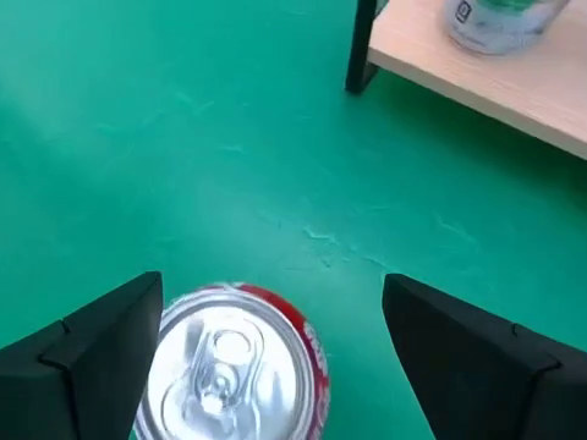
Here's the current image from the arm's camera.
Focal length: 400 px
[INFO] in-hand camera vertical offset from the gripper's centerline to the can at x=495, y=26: 80mm up
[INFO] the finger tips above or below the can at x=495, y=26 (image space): below
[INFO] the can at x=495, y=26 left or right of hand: right
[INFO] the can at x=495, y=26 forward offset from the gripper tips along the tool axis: 140mm
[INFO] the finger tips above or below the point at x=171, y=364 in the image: above
